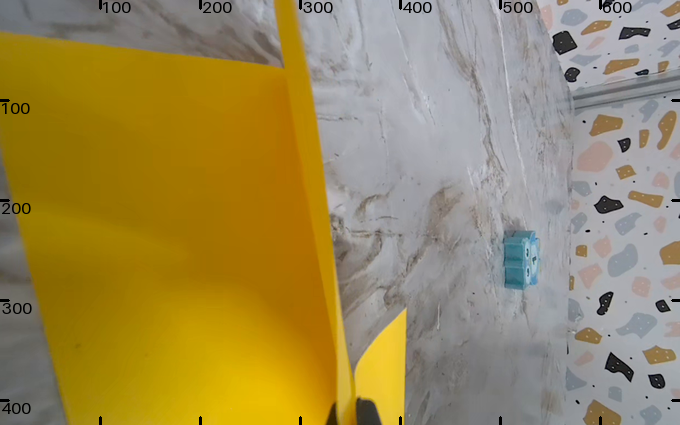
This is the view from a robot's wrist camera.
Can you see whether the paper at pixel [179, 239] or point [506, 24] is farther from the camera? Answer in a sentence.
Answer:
Out of the paper at pixel [179, 239] and point [506, 24], the one further from the camera is point [506, 24].
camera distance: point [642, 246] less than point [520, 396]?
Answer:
no
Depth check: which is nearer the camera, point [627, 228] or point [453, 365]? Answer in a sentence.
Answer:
Depth-wise, of point [627, 228] and point [453, 365], the nearer is point [453, 365].
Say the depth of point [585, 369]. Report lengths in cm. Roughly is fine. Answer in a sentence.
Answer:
From the lens, point [585, 369] is about 64cm away.
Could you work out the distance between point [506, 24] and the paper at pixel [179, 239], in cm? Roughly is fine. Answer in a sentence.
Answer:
The distance from point [506, 24] to the paper at pixel [179, 239] is 40cm.
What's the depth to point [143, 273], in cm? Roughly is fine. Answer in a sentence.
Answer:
Point [143, 273] appears at a camera distance of 11cm.
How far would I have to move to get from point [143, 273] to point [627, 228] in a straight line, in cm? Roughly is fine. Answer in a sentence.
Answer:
The direct distance between point [143, 273] and point [627, 228] works out to 78cm.
